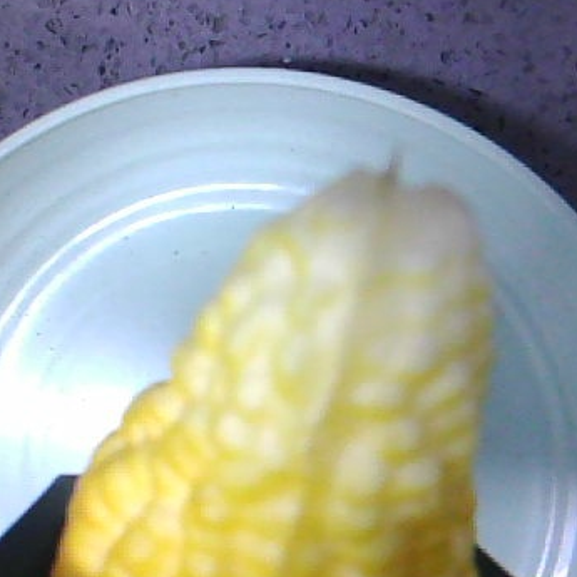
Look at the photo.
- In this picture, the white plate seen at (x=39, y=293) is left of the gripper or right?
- left
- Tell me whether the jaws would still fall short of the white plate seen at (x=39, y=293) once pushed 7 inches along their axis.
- no
